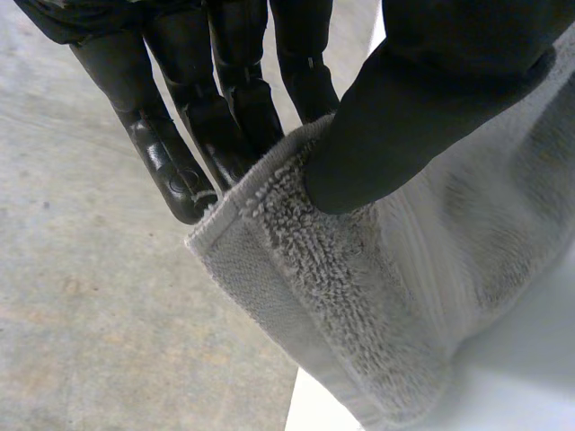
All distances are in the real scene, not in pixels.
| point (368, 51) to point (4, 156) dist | 735 mm |
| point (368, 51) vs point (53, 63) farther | point (368, 51) |
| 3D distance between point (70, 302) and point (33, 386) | 133 mm |
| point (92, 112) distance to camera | 616 mm |
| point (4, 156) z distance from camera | 570 mm |
